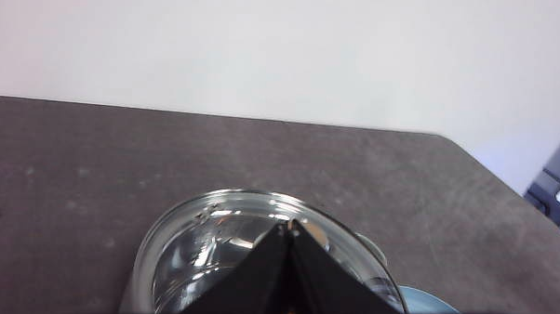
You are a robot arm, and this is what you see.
Question: Align with the lid seen at (217, 245): left or right?
Answer: left

Question: Find how much the lid seen at (217, 245) is above or below the end effector axis, per the wrist camera.
Answer: 6.1 inches down

Question: What's the remaining forward stroke to the lid seen at (217, 245)?
Answer: approximately 9.0 inches

